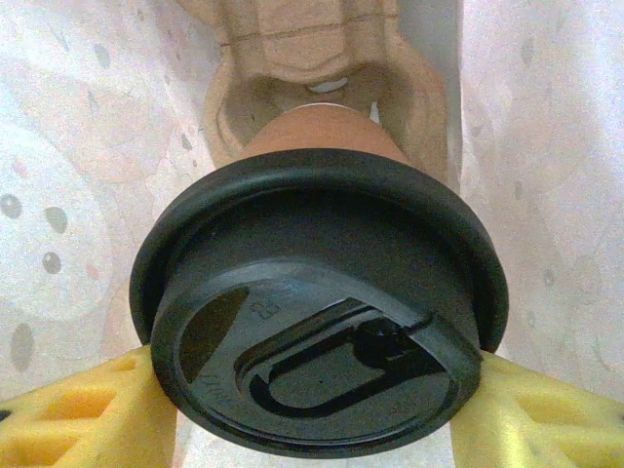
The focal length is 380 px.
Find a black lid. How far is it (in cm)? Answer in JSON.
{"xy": [319, 290], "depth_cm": 7.2}
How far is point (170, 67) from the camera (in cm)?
20.2
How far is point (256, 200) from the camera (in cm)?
8.0
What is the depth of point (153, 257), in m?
0.085
